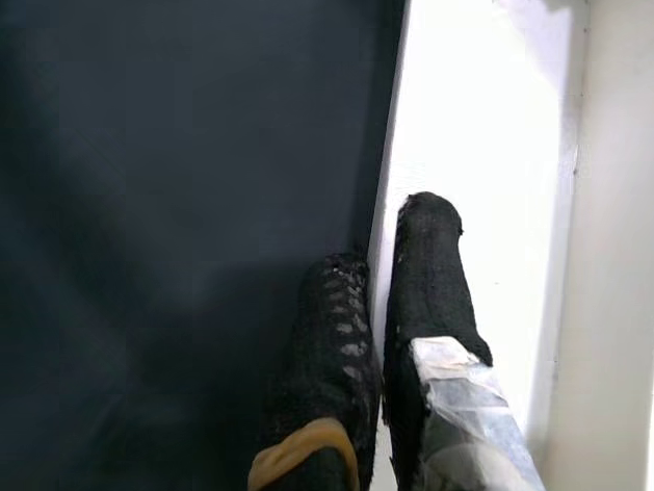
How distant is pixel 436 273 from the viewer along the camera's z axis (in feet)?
0.223

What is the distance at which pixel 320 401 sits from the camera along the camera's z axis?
0.185 ft

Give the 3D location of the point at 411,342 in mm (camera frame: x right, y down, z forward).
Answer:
(12, 14, 60)

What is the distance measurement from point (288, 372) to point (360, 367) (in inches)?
0.40

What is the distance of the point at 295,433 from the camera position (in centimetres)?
5.3

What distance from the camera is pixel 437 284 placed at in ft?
0.217

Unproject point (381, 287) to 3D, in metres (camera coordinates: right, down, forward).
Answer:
(0.011, 0.008, 0.083)

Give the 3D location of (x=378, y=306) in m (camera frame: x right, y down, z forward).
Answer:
(0.010, 0.012, 0.082)

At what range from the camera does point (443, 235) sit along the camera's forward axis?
7.5 cm

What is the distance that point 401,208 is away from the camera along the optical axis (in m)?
0.091

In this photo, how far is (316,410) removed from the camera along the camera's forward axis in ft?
0.182

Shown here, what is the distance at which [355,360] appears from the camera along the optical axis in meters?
0.059

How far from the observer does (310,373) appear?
0.190 feet
